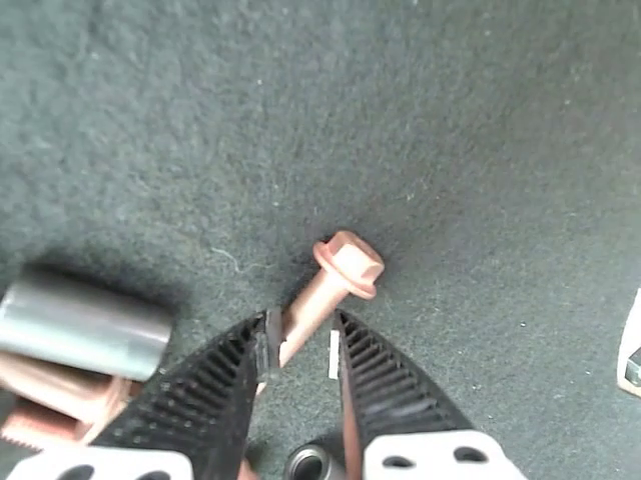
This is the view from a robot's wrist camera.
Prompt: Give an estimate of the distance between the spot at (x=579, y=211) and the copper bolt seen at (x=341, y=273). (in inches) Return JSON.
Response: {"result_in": 3.4}

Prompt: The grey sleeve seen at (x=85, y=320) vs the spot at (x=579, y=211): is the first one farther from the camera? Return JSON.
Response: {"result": false}

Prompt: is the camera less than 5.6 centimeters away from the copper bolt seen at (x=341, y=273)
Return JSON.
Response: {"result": false}

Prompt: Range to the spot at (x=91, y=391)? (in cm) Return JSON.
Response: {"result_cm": 11.8}

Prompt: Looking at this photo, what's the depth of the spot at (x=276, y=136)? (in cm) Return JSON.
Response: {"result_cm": 11.5}

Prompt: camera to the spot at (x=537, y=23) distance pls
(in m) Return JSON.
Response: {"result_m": 0.118}

